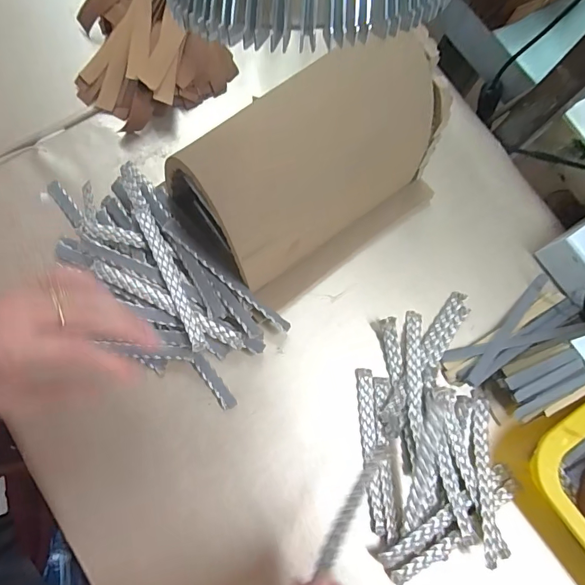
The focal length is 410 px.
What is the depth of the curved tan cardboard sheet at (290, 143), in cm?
32.7
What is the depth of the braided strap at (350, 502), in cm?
28.4
